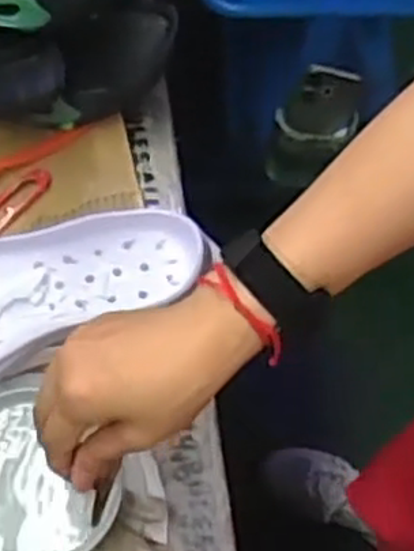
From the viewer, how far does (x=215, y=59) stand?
1.128m

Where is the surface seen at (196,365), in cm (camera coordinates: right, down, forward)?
(-0.5, 4.5, 44.7)

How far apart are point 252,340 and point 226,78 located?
76.5 cm

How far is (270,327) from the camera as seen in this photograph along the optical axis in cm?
44.0

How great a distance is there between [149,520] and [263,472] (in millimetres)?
771

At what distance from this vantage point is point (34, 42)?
64.6 cm

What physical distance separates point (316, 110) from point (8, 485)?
2.355ft

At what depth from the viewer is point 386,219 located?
0.430 meters

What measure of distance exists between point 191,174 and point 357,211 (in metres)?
0.870

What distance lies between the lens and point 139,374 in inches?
17.58

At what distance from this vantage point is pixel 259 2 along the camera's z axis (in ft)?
3.416

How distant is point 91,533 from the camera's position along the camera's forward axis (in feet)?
1.673

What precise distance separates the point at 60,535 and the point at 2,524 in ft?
0.118

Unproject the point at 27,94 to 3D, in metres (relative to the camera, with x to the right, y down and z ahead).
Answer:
(-0.126, -0.126, 0.626)

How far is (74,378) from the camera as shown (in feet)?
1.450

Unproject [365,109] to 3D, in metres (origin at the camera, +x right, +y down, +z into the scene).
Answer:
(0.196, -0.206, 1.153)

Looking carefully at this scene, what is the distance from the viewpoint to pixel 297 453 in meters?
1.306
